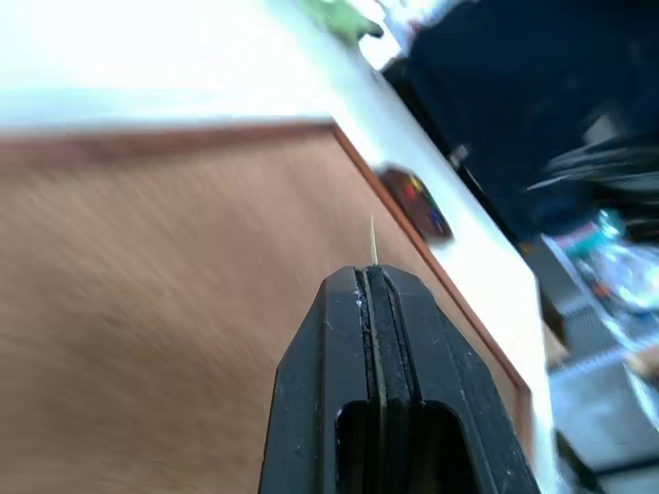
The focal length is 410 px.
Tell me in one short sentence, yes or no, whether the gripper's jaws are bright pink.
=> No, the gripper's jaws are black.
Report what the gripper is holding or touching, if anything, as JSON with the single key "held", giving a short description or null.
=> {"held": "a thin, pale, pointed sliver"}
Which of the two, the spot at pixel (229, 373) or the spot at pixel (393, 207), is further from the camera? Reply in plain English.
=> Depth comparison of the spot at pixel (229, 373) and the spot at pixel (393, 207): the farther is the spot at pixel (393, 207).
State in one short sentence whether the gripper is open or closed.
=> The gripper's jaws are closed, or very nearly so.
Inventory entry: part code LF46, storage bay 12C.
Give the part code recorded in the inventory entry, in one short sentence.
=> The part code is LF46.
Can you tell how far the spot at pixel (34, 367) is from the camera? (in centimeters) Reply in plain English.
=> The spot at pixel (34, 367) sits 11.3 centimetres from the camera.
